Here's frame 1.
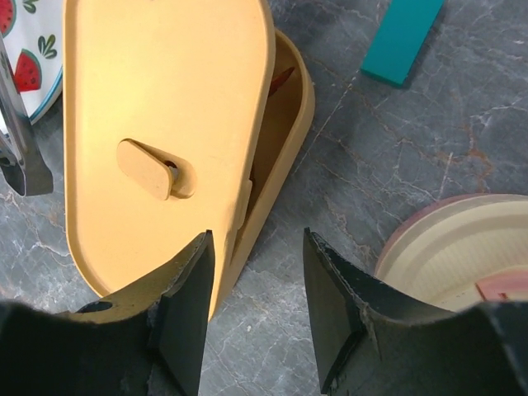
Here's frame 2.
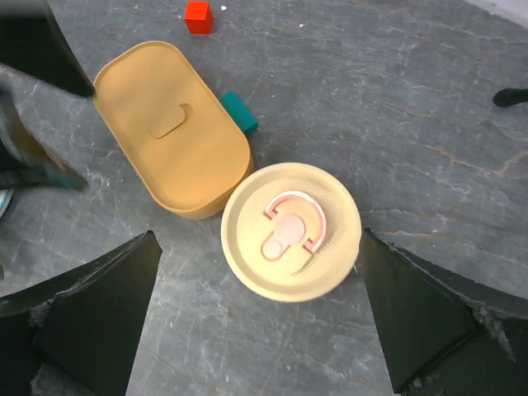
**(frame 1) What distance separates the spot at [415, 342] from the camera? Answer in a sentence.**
The z-distance from the camera to the spot at [415, 342] is 4.5cm.

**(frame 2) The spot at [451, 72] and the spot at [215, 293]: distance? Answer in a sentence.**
Taking depth into account, the spot at [451, 72] and the spot at [215, 293] are 34.3cm apart.

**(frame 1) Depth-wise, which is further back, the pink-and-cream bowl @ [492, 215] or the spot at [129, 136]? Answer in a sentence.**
Comparing the spot at [129, 136] and the pink-and-cream bowl @ [492, 215], the more distant object is the spot at [129, 136].

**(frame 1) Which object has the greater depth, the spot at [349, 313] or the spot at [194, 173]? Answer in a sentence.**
Given the spot at [349, 313] and the spot at [194, 173], the farther one from the lens is the spot at [194, 173].

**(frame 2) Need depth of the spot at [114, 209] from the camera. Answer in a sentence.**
Along the camera's viewing axis, the spot at [114, 209] is 38.0cm out.

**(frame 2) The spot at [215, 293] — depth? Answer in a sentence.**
Relative to the camera, the spot at [215, 293] sits at a depth of 35.0cm.

